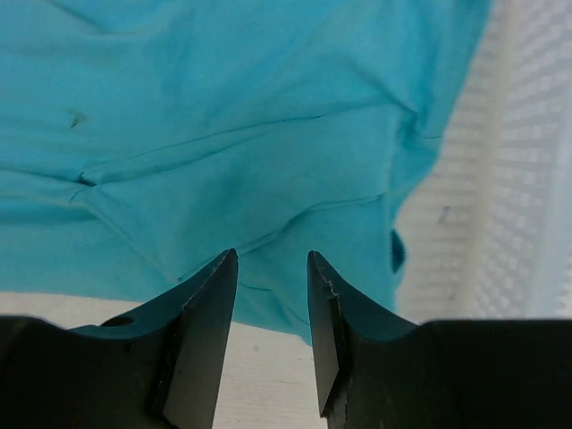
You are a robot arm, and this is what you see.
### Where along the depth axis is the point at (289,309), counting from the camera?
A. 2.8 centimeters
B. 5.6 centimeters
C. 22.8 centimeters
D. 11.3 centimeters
C.

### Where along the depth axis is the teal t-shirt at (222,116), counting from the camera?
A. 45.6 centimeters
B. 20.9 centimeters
B.

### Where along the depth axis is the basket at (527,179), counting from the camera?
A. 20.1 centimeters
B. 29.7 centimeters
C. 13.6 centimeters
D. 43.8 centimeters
A.

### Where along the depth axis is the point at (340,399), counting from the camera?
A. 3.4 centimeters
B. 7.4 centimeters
B.

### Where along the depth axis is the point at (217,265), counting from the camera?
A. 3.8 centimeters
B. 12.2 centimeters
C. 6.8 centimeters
B.

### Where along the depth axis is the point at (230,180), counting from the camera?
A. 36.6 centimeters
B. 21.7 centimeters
B.

